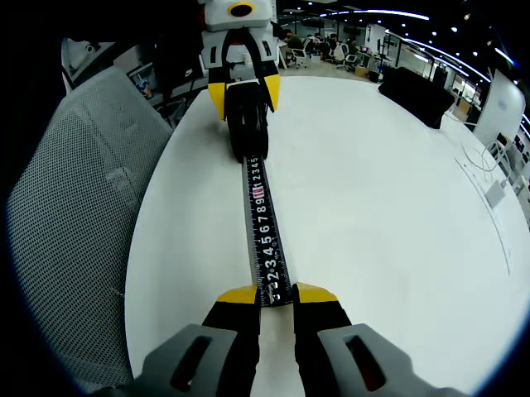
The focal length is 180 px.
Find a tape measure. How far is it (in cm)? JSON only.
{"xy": [267, 255], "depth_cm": 13.4}
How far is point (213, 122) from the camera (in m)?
0.287
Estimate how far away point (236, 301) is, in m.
0.079
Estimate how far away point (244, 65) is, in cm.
85.4
